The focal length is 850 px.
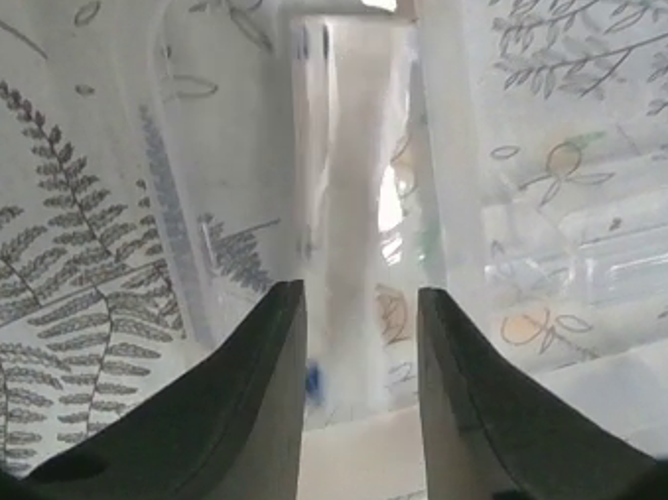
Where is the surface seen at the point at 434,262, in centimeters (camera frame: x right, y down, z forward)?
(2.3, 0.3, 19.6)

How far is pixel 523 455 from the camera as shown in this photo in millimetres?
77

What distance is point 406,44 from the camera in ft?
0.550

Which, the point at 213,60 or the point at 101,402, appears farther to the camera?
the point at 101,402

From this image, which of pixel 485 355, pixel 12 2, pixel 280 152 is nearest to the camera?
pixel 485 355

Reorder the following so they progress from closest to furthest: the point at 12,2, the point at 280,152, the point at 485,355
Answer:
the point at 485,355, the point at 12,2, the point at 280,152

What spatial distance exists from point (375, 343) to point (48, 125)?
0.087 metres

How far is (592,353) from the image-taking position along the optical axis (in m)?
0.215

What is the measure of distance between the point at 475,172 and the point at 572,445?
0.114 meters

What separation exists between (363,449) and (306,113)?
0.090m

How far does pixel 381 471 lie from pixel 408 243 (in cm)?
6.4

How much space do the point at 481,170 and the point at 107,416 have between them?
102 millimetres

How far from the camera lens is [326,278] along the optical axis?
0.189 metres

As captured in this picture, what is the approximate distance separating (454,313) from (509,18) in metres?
0.077

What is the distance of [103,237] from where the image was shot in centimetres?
18.0

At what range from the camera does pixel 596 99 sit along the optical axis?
0.606 feet

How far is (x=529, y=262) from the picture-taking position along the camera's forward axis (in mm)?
200

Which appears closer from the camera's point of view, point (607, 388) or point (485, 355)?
point (485, 355)

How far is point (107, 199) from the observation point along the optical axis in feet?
0.577

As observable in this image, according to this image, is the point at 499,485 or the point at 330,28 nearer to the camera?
the point at 499,485

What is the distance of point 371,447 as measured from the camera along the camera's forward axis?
215mm

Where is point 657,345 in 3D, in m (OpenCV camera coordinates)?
(0.084, 0.025, 0.218)

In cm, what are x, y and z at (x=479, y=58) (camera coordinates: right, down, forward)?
(3.1, -4.1, 17.6)
